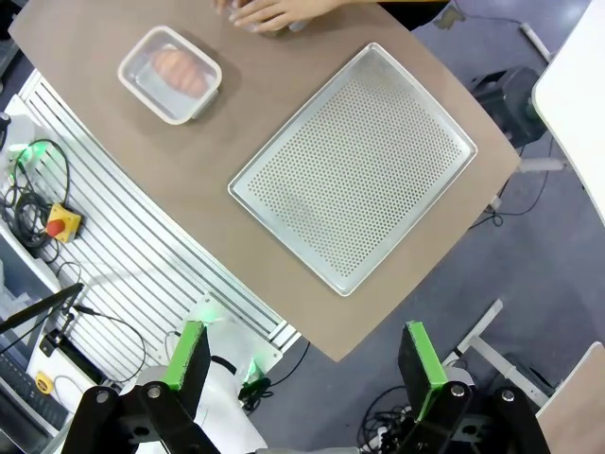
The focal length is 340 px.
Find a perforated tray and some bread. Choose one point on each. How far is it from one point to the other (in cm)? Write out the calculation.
Perforated tray: at (343, 182), depth ≈ 62.7 cm
Bread: at (177, 66), depth ≈ 53.9 cm
Offset across the image ≈ 36.6 cm
Depth offset = 62.7 - 53.9 = 8.8 cm
Straight-line distance = √(offset across the image² + depth offset²) = √(36.6² + 8.8²) = 37.6 cm
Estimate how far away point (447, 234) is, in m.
0.652
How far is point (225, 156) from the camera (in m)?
0.612
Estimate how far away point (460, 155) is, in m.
0.631
